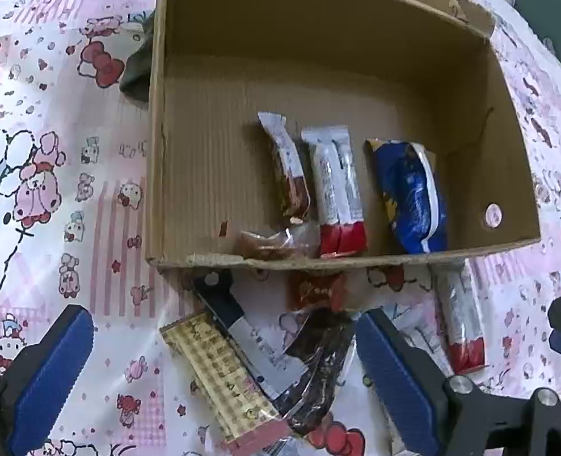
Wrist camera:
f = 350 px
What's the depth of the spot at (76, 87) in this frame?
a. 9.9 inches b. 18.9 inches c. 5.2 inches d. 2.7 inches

a.

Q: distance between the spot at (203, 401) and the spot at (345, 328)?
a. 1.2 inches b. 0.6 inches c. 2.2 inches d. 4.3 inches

d.

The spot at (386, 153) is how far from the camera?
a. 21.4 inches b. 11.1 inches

b.

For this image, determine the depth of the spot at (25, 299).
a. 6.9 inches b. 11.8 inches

a.

